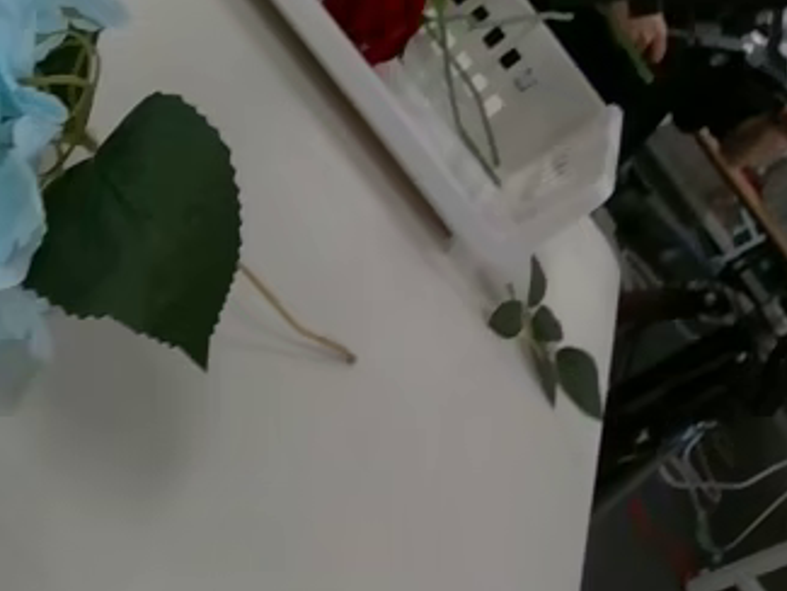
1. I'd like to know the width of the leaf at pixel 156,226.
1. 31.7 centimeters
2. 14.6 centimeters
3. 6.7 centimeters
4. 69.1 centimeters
3
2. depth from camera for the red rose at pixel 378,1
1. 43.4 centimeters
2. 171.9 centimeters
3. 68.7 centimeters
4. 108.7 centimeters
3
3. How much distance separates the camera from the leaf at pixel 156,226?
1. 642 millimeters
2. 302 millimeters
2
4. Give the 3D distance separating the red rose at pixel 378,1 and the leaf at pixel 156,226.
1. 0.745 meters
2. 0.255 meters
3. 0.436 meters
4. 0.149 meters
3
